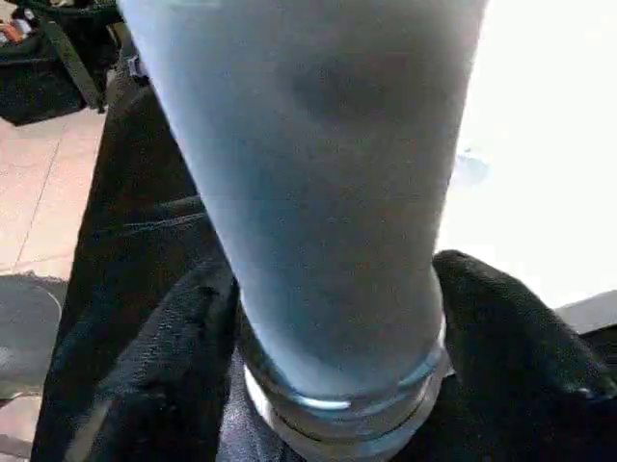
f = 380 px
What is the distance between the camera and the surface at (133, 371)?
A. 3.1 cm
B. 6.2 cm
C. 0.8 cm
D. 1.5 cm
B.
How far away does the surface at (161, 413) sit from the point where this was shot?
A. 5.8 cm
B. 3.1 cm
A.
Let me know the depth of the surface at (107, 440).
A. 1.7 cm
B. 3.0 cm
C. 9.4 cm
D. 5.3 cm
D.
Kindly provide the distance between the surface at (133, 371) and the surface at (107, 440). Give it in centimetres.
1.1 cm
